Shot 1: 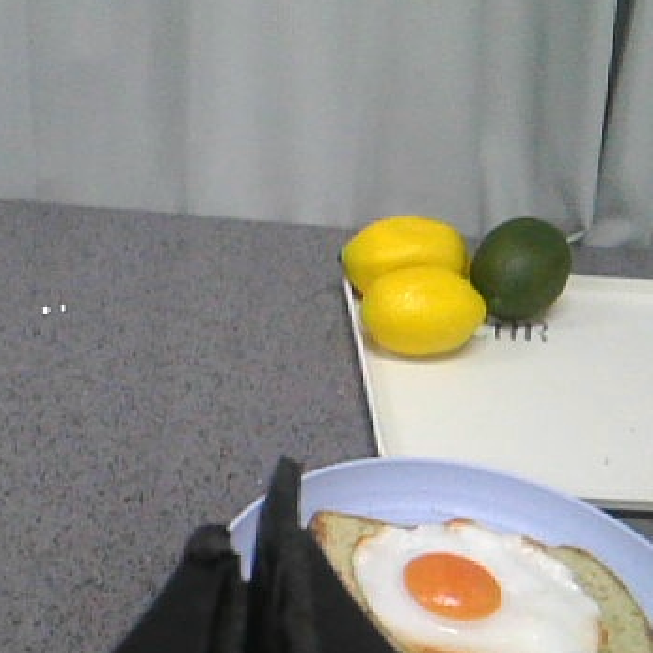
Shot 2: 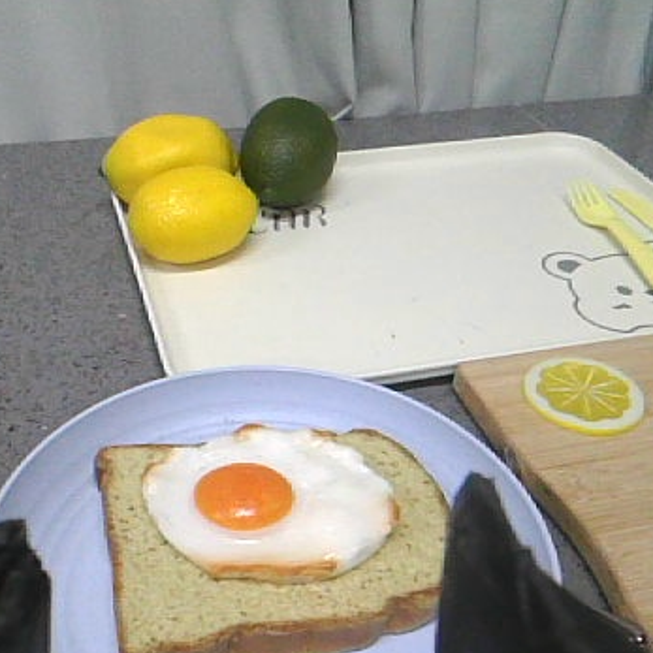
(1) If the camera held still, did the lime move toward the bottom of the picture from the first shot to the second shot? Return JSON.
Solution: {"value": "no"}
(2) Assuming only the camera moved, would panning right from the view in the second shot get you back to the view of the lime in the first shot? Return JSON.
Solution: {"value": "no"}
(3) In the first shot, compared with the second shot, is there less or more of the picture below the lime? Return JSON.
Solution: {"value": "less"}
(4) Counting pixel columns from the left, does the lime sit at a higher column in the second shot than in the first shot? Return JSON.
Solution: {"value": "no"}
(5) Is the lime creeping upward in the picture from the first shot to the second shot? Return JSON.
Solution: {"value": "yes"}
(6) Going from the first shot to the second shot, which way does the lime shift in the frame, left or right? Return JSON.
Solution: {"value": "left"}
